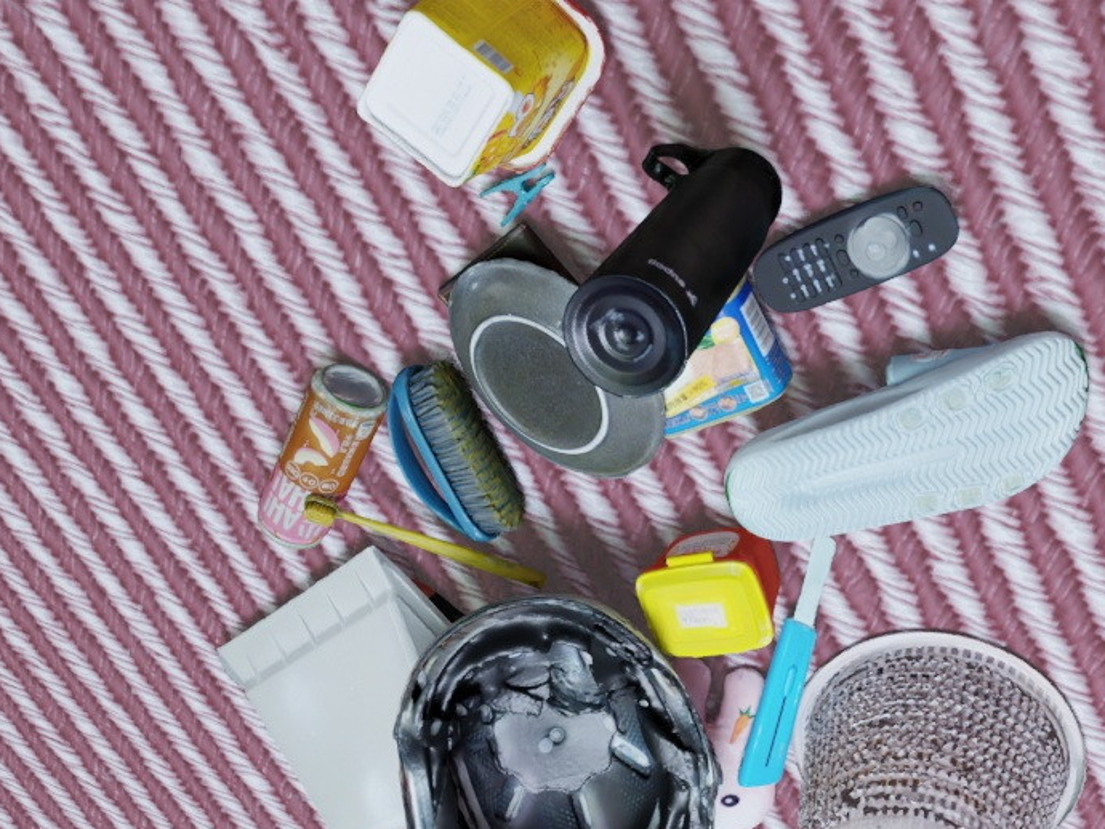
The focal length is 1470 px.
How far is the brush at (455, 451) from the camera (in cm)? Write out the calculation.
Opposite edges: (403, 368), (495, 539)
Physical span across the view ≈ 14.2 cm
Span in the image = √((495 − 403)² + (539 − 368)²) = 194 px
Distance from the camera = focal length × physical span ÷ span in the image = 1470 × 14.2 ÷ 194 = 107.6 cm
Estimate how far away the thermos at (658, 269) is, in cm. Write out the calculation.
Opposite edges: (734, 147), (605, 391)
Physical span across the view ≈ 15.9 cm
Span in the image = √((734 − 605)² + (391 − 147)²) = 276 px
Distance from the camera = focal length × physical span ÷ span in the image = 1470 × 15.9 ÷ 276 = 84.7 cm
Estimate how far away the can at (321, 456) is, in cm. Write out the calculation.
Opposite edges: (360, 366), (282, 543)
Physical span across the view ≈ 14.5 cm
Span in the image = √((360 − 282)² + (543 − 366)²) = 193 px
Distance from the camera = focal length × physical span ÷ span in the image = 1470 × 14.5 ÷ 193 = 110.4 cm
